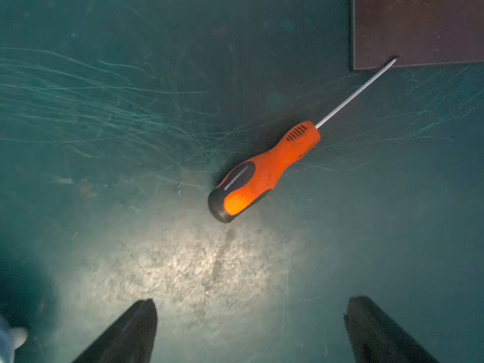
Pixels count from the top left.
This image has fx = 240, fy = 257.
[INFO] range to the screwdriver at x=260, y=173 from gripper tips: 3.2 in
